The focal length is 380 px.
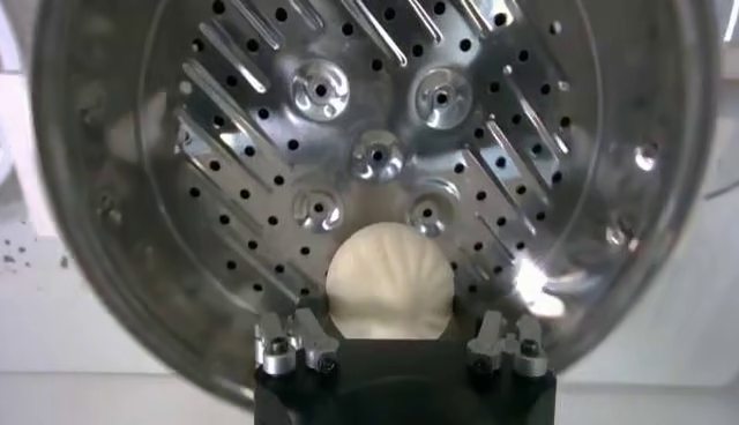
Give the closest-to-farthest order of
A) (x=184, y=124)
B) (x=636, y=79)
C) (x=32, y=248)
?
(x=636, y=79)
(x=184, y=124)
(x=32, y=248)

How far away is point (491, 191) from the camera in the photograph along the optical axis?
24.9cm

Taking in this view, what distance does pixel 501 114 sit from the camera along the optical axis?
23.3cm

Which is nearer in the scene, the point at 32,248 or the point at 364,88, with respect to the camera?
the point at 364,88

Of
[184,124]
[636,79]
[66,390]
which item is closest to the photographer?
[636,79]

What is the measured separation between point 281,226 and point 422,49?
0.142m

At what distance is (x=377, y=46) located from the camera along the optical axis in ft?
0.709

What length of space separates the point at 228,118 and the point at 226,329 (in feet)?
0.454

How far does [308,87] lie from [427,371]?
167 millimetres

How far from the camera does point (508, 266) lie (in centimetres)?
26.8

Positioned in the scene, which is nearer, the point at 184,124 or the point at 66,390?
the point at 184,124

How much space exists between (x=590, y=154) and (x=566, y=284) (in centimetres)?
8.5

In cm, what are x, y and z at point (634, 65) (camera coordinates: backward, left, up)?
(-19.8, -13.8, 7.9)

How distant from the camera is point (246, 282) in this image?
265 mm

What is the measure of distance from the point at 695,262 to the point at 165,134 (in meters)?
0.570

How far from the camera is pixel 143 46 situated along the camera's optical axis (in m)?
0.201

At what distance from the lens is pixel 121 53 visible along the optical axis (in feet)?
0.625

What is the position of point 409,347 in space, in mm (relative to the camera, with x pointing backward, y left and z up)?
(-161, -15, -57)

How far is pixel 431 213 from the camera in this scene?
253 mm

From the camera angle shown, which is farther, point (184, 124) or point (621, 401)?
point (621, 401)

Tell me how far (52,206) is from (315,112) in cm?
13.7

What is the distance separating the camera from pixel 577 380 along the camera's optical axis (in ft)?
1.692

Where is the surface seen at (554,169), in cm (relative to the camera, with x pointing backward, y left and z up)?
(-24.6, -11.8, 2.9)
